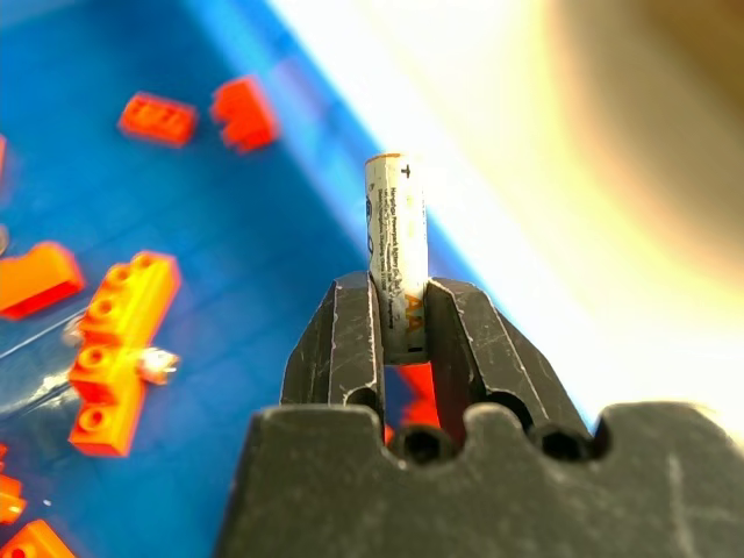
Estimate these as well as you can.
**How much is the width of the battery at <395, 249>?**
0.5 in

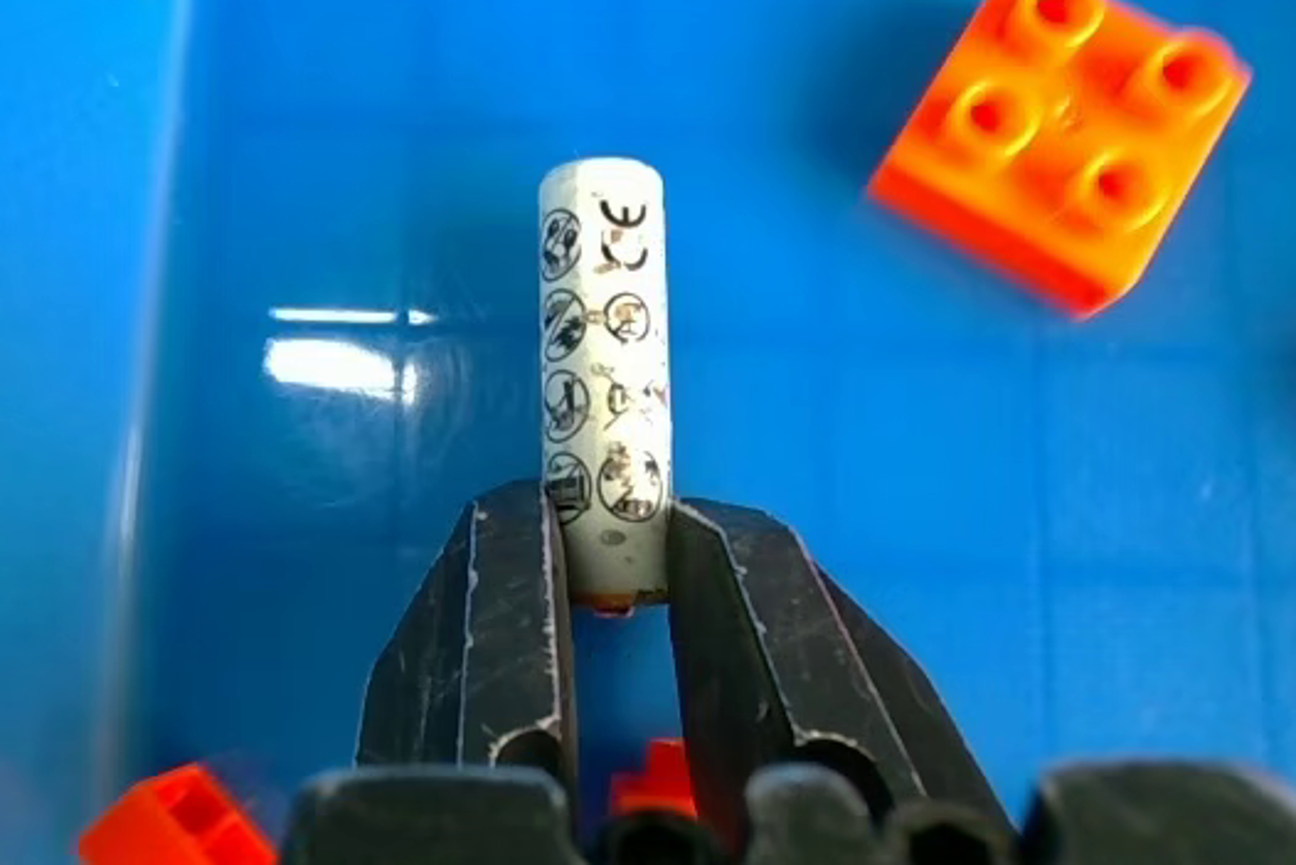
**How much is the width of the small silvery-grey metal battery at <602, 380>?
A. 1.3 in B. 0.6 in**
B.

